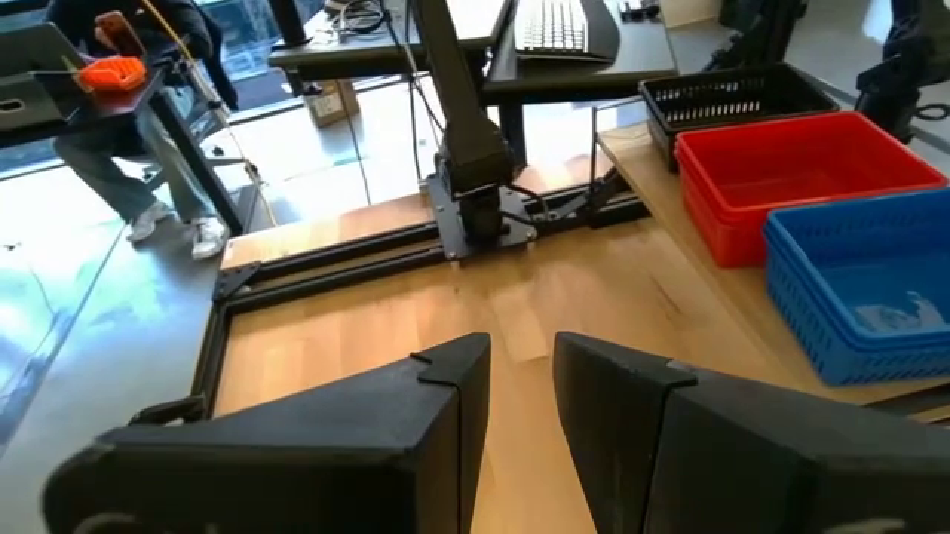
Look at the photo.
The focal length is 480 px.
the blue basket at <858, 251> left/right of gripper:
right
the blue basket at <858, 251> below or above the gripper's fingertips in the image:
above
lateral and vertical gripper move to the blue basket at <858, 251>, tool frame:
11.1 inches right / 2.2 inches down
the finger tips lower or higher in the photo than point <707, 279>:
lower
